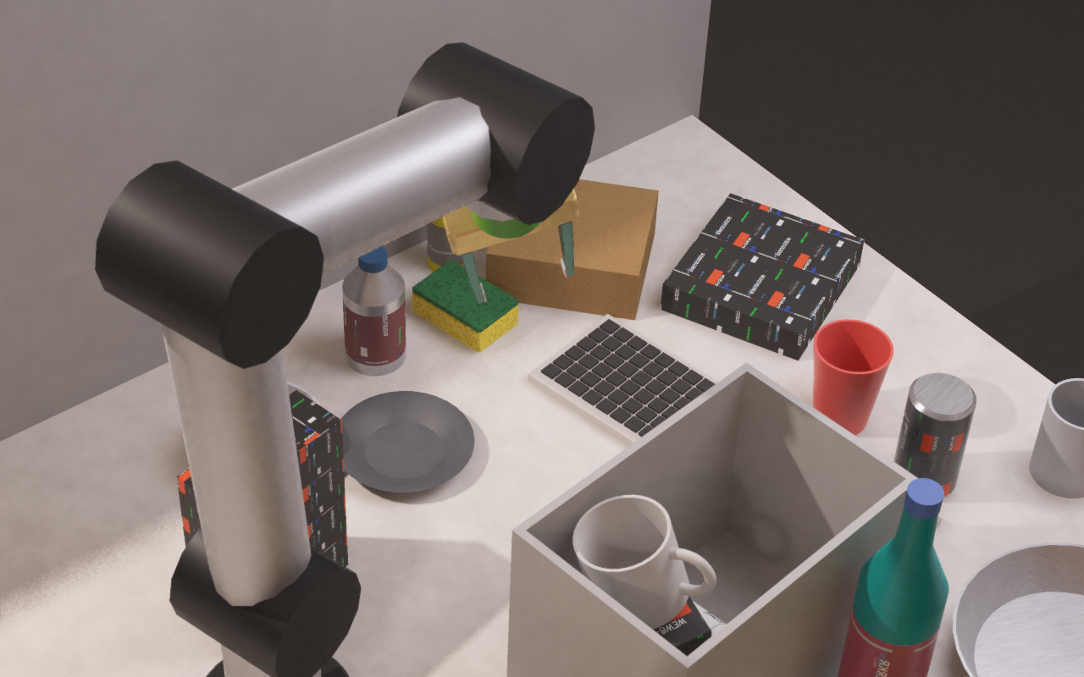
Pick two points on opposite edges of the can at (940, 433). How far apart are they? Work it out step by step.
Physical size ≈ 6.5 cm
Opposite edges: (902, 424), (967, 440)
Size in the image = √((967 − 902)² + (440 − 424)²) = 67 px
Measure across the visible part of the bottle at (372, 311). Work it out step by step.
Physical size ≈ 6.4 cm
Opposite edges: (343, 312), (405, 310)
Size in the image = √((405 − 343)² + (312 − 310)²) = 62 px
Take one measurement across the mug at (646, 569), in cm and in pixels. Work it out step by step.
Physical size ≈ 11.7 cm
Opposite edges: (594, 505), (679, 610)
Size in the image = √((679 − 594)² + (610 − 505)²) = 135 px
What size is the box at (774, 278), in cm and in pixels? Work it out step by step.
Physical size ≈ 17.1 cm
Opposite edges: (690, 247), (835, 301)
Size in the image = √((835 − 690)² + (301 − 247)²) = 155 px
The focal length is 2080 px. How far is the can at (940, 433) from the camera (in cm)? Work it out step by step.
Distance = focal length × physical size ÷ size in the image = 2080 × 6.5 ÷ 67 = 201.8 cm
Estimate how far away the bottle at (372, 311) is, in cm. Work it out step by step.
Distance = focal length × physical size ÷ size in the image = 2080 × 6.4 ÷ 62 = 214.7 cm
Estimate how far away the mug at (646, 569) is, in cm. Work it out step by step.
Distance = focal length × physical size ÷ size in the image = 2080 × 11.7 ÷ 135 = 180.3 cm
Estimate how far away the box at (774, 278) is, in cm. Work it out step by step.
Distance = focal length × physical size ÷ size in the image = 2080 × 17.1 ÷ 155 = 229.5 cm
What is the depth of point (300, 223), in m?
1.465
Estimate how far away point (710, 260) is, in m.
2.288
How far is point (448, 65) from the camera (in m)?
1.619
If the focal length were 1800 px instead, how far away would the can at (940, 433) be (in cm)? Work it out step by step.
Distance = focal length × physical size ÷ size in the image = 1800 × 6.5 ÷ 67 = 174.6 cm
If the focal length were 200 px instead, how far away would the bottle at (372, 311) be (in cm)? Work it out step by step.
Distance = focal length × physical size ÷ size in the image = 200 × 6.4 ÷ 62 = 20.6 cm
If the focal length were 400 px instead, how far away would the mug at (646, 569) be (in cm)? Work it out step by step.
Distance = focal length × physical size ÷ size in the image = 400 × 11.7 ÷ 135 = 34.7 cm
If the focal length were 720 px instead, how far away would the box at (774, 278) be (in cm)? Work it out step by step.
Distance = focal length × physical size ÷ size in the image = 720 × 17.1 ÷ 155 = 79.4 cm
